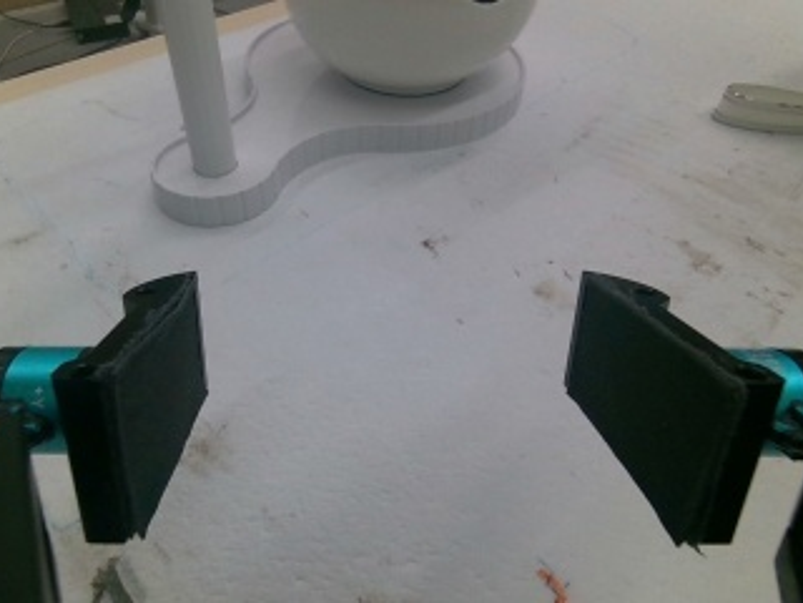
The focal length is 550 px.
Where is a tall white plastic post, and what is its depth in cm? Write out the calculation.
Location: (191, 69)
Edge pixels: (178, 90), (221, 83)
Size in pixels = √((221 - 178)² + (90 - 83)²) = 44 px
Physical size ≈ 1.7 cm
Distance from the camera = focal length × physical size / size in pixels = 550 × 1.7 / 44 = 21.2 cm
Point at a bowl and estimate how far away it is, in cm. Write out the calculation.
Location: (407, 46)
Edge pixels: (309, 47), (508, 47)
Size in pixels = 508 - 309 = 199 px
Physical size ≈ 10.1 cm
Distance from the camera = focal length × physical size / size in pixels = 550 × 10.1 / 199 = 27.9 cm
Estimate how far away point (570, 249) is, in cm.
23.4
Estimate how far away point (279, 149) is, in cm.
26.1
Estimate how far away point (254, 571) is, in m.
0.14
